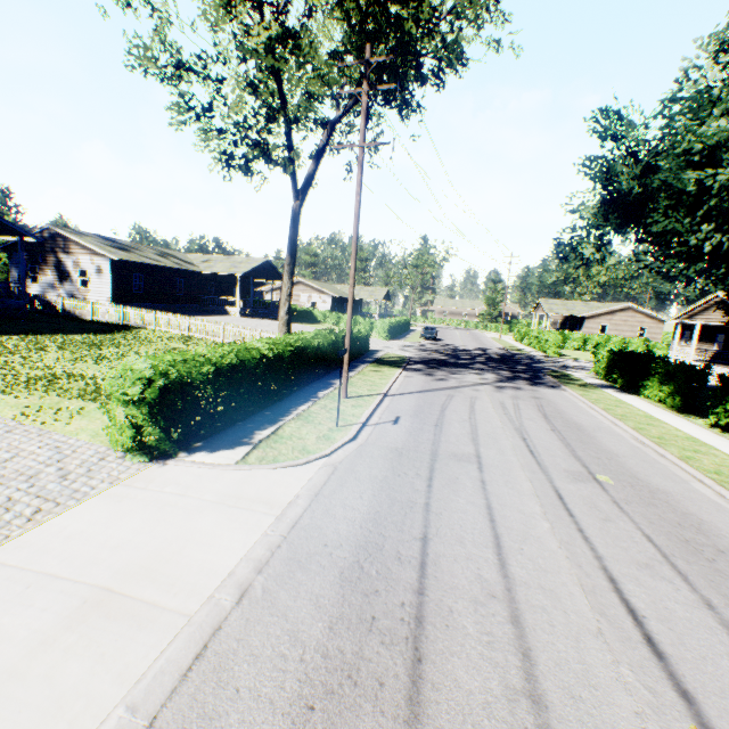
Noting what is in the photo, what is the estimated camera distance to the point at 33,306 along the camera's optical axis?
2559 centimetres

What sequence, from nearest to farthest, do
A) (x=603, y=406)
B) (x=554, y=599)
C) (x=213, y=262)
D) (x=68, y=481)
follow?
(x=554, y=599) < (x=68, y=481) < (x=603, y=406) < (x=213, y=262)

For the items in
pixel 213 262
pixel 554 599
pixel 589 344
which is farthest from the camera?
pixel 589 344

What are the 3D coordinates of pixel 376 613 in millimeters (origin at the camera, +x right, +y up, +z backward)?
(145, -3022, -4426)

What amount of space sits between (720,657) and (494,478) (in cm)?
435

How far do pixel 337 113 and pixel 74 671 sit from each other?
2176cm

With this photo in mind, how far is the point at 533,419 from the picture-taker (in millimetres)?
13398

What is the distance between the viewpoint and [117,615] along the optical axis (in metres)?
4.09

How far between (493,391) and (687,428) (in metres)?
7.17

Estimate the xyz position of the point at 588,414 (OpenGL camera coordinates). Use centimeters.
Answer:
(916, -203, -1491)

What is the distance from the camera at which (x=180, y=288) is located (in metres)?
38.6

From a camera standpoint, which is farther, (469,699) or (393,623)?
(393,623)

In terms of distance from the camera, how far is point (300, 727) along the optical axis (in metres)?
3.19

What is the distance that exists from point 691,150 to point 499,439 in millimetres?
11053

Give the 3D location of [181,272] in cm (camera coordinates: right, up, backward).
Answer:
(-1802, 904, -3594)

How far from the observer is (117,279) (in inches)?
1147

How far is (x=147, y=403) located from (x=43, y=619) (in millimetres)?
4117

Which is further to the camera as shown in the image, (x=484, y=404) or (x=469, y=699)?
(x=484, y=404)

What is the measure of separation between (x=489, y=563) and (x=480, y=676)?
1.86 metres

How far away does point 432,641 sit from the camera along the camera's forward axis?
411 centimetres

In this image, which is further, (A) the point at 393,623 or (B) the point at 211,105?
(B) the point at 211,105

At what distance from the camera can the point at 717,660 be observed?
4.17 meters

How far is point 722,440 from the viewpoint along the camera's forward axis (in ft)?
40.7
